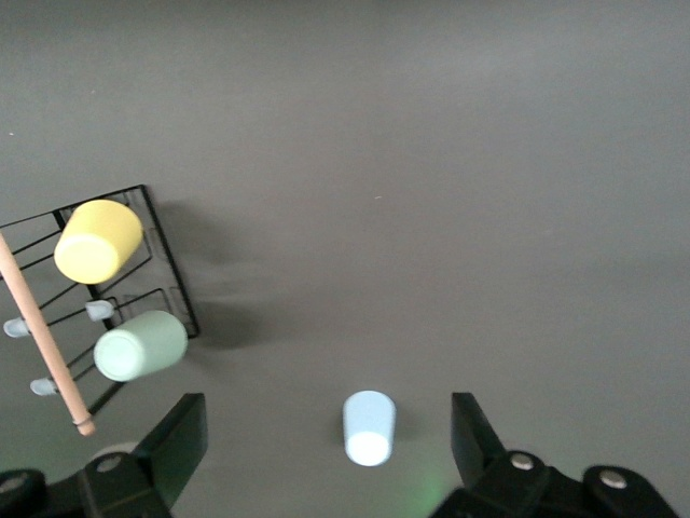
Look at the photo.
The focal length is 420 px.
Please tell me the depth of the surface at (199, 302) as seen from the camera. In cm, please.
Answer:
60.0
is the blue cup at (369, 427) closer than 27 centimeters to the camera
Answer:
Nope.
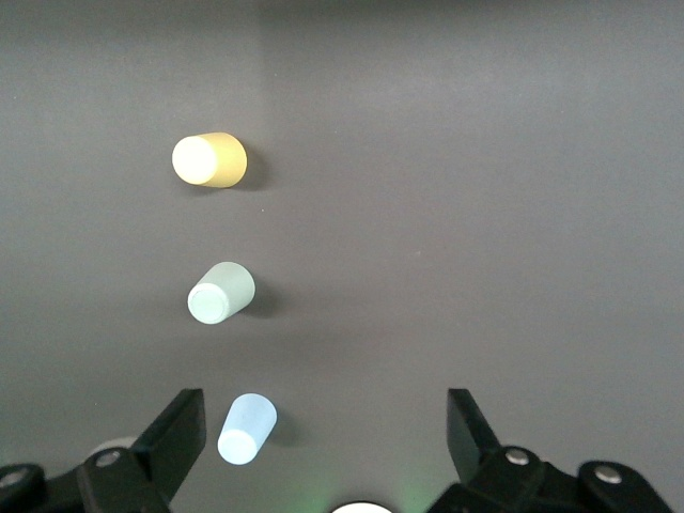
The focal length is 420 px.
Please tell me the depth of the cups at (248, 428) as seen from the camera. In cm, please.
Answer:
58.9
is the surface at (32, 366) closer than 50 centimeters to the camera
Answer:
Nope.
